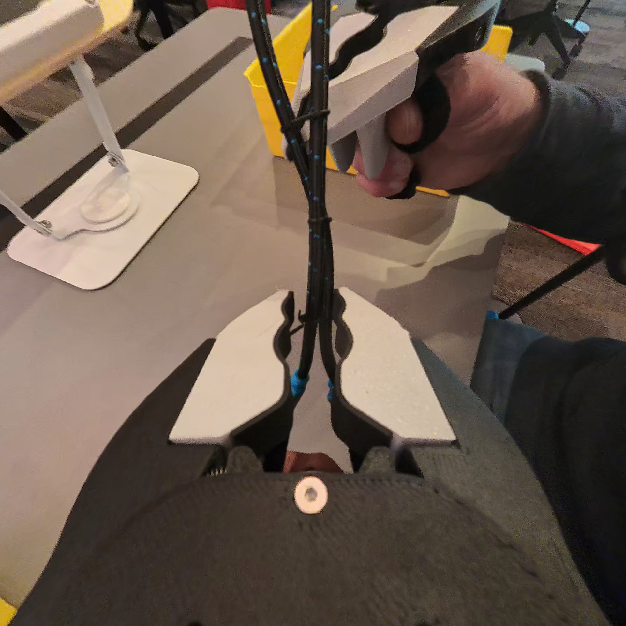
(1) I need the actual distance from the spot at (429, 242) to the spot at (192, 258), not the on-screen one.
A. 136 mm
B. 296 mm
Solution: B.
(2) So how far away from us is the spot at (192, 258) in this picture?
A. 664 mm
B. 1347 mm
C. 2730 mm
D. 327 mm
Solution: D.
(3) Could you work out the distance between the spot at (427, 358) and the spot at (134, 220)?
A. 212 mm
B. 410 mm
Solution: B.
